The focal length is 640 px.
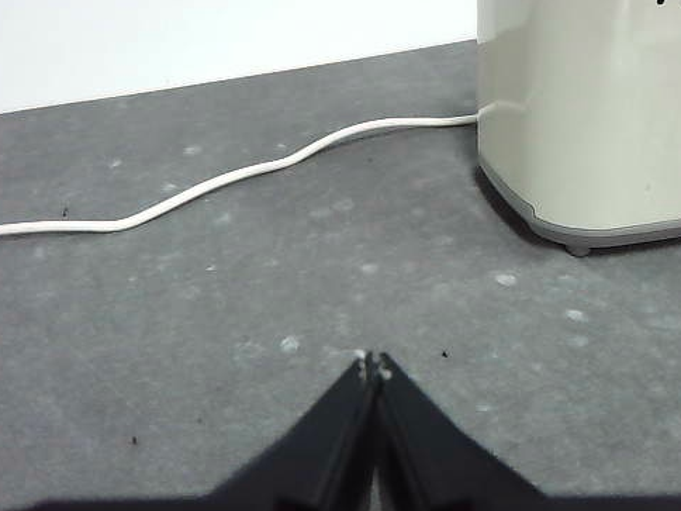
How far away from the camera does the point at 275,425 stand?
0.284m

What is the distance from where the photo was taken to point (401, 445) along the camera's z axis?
0.092 meters

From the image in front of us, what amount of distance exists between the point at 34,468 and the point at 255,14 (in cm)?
55.8

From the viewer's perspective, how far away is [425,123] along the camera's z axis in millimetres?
549

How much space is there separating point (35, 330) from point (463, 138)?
34.0 cm

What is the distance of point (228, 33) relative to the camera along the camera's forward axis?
0.713 meters

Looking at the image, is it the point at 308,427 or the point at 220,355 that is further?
the point at 220,355

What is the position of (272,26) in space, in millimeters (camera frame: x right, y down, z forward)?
(-76, -258, 720)

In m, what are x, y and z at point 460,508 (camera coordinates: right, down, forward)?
(0.012, 0.024, 0.062)

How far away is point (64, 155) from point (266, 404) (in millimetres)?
389

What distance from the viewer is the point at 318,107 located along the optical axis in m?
0.621

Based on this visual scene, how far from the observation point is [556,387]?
28.1cm

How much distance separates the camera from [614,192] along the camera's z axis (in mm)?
328

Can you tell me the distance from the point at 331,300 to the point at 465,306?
7.4 centimetres

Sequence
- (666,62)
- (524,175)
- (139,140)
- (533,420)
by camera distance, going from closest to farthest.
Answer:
(533,420), (666,62), (524,175), (139,140)

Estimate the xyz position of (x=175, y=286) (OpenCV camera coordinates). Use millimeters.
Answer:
(-98, 18, 387)

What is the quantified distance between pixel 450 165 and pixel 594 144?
0.172m

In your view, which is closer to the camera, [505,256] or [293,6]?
[505,256]

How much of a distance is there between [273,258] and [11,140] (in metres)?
0.377

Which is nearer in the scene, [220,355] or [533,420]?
[533,420]

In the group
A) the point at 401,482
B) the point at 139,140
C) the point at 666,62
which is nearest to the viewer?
the point at 401,482

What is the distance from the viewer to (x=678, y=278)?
335 mm

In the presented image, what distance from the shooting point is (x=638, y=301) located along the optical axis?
0.322 metres
